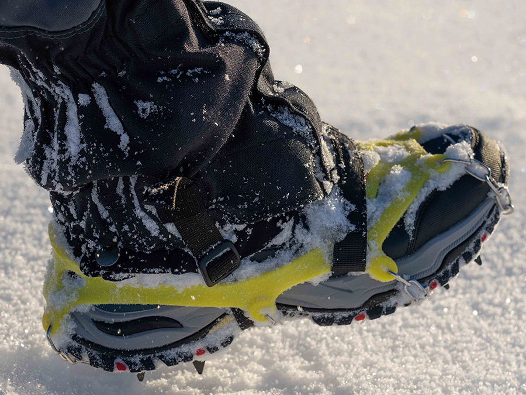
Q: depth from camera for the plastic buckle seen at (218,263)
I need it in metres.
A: 0.529 m
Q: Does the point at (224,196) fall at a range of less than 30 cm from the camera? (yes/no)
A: no
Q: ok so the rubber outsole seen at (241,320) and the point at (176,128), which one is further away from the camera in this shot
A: the rubber outsole seen at (241,320)
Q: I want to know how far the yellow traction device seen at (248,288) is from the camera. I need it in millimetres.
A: 555 mm
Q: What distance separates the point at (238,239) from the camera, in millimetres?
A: 540 mm
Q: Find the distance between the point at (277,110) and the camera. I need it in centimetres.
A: 52.0 cm
